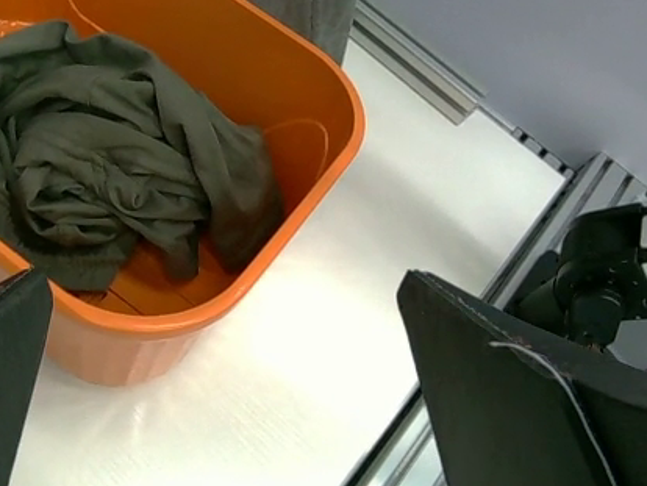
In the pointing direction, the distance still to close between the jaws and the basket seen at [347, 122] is 9.7 inches.
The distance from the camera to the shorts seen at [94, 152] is 16.1 inches.
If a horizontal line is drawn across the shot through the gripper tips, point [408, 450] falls below it.
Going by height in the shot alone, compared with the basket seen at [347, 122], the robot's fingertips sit lower.
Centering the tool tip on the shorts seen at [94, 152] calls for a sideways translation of 3.7 inches left.
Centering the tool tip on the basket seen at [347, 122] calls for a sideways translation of 3.1 inches right.
